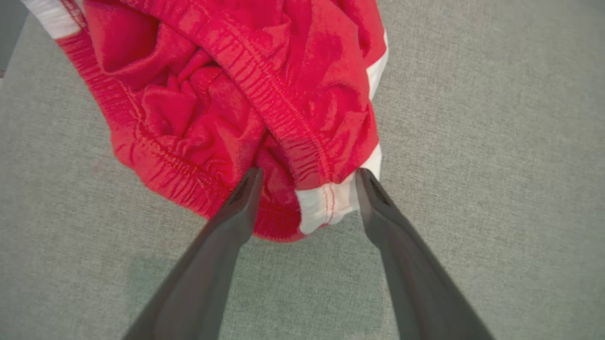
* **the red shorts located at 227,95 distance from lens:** 0.095 metres
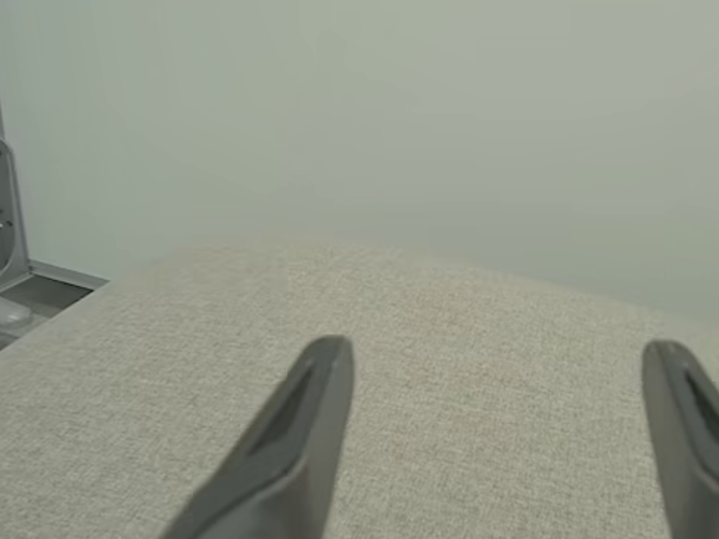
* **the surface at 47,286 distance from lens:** 1.049 metres
